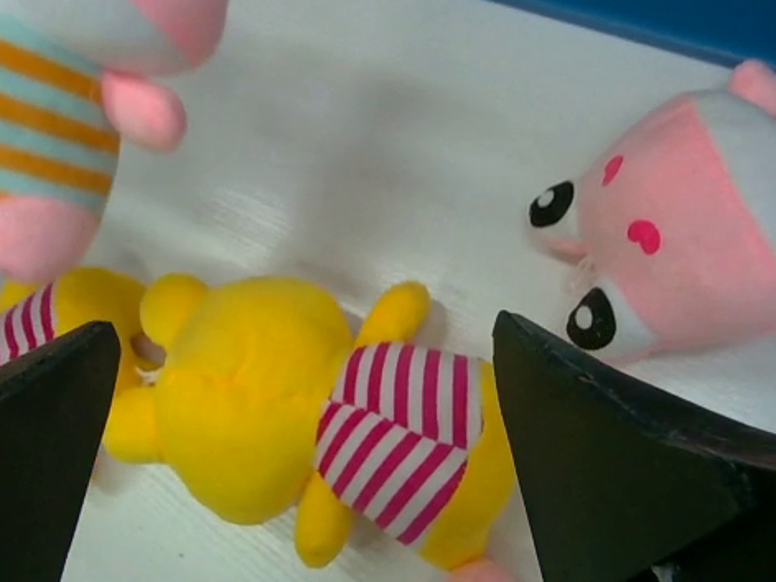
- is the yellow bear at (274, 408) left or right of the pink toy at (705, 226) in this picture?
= left
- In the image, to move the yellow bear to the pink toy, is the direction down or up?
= up
